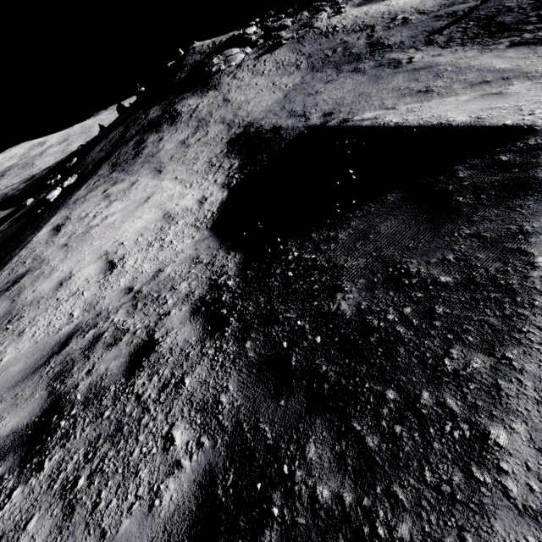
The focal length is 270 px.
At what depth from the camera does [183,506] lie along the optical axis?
6.16 ft

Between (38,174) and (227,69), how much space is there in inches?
2324

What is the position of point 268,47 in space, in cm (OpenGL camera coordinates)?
(-21, 1576, -1906)

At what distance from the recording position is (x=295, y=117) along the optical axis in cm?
1014

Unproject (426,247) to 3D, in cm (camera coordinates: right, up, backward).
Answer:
(155, 23, -270)

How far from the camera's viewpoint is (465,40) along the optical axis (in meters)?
9.63

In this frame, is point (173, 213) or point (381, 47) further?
point (381, 47)

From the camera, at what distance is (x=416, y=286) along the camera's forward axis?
2.39 m

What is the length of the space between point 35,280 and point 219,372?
21.3 feet

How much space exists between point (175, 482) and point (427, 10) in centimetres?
2139

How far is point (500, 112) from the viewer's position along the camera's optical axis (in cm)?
416

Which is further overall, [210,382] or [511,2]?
[511,2]

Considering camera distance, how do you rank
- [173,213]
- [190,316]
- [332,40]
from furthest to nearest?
[332,40] → [173,213] → [190,316]

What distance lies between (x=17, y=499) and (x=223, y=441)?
1896 mm

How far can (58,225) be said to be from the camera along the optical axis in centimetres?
915

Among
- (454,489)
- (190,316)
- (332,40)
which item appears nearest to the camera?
(454,489)

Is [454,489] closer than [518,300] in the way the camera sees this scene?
Yes

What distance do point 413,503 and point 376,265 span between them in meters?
2.00

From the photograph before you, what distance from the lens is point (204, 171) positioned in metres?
9.73

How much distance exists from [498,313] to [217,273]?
12.6 feet

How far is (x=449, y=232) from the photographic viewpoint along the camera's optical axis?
2.70m

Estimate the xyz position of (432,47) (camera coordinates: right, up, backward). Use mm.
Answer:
(6130, 8511, -10297)

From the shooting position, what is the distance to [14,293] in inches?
251
